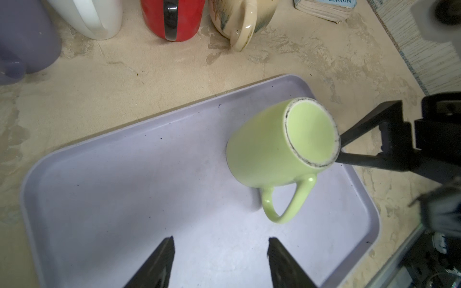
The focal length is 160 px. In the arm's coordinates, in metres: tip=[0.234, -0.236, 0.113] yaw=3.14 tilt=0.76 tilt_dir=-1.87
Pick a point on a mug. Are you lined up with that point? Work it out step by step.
Mug: pixel (281, 147)
Spot straight below the gripper: (197, 208)
Error right in the picture ≈ 0.054 m
Error up in the picture ≈ 0.051 m
Picture right, in the arm's axes = (cos(yaw), sin(yaw)) = (cos(3.14), sin(3.14)) = (-1.000, 0.002)
Picture up, in the arm's axes = (-sin(yaw), cos(yaw)) = (-0.002, -1.000)
Move = error right × picture right + error up × picture up = 0.054 × (-1.000, 0.002) + 0.051 × (-0.002, -1.000) = (-0.054, -0.051) m
Target = tip + move = (0.234, -0.236) + (-0.054, -0.051) = (0.180, -0.287) m
Length of the move = √((-0.054)² + (-0.051)²) = 0.074 m
Lined up (within 0.02 m)? 0.074 ≥ 0.02, so no
